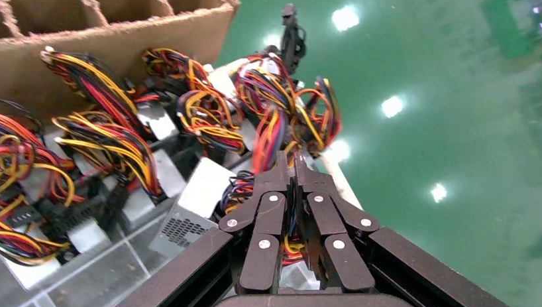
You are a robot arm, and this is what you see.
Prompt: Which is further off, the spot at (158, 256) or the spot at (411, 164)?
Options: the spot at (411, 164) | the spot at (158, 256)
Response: the spot at (411, 164)

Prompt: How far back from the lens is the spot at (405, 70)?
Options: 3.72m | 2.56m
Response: 2.56m

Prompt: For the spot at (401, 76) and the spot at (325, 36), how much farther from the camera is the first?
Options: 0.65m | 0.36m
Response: 0.36m

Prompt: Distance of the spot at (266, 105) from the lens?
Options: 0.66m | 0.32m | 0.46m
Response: 0.46m

